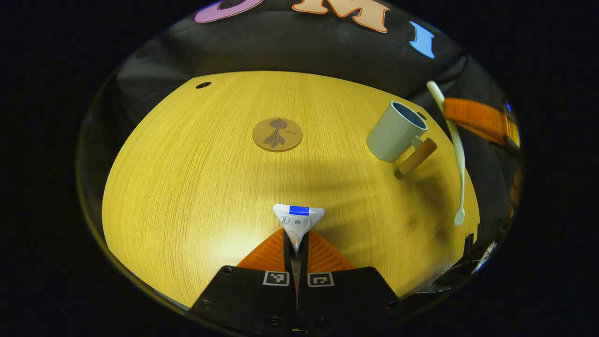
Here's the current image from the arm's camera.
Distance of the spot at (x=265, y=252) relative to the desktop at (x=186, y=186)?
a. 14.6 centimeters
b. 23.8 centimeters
a
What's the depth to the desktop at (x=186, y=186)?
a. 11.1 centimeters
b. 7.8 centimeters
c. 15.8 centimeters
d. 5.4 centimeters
c
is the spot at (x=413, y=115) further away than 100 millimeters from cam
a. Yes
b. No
a
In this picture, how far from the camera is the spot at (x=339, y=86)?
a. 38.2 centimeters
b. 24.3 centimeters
a
